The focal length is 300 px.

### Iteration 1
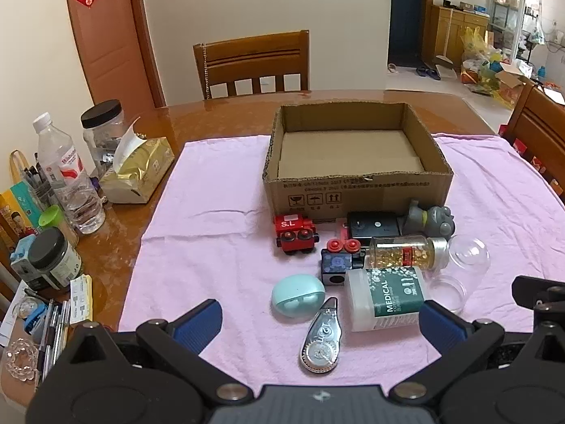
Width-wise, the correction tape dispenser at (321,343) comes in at 3.5 cm.

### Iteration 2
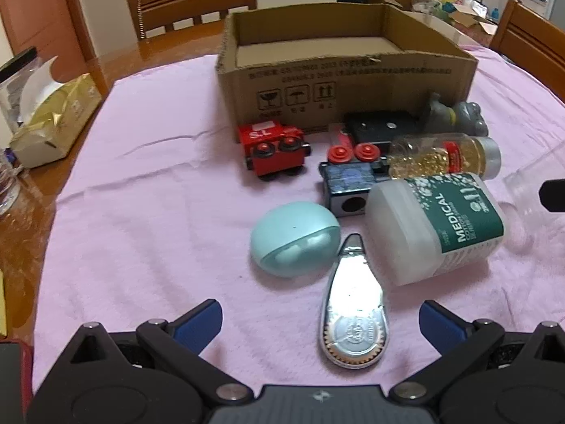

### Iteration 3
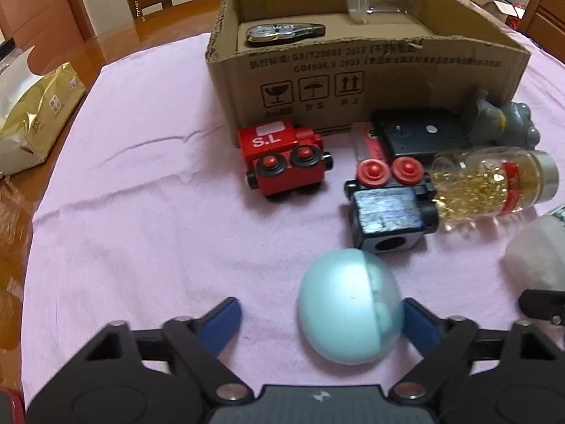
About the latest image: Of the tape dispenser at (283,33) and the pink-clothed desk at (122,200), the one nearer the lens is the pink-clothed desk.
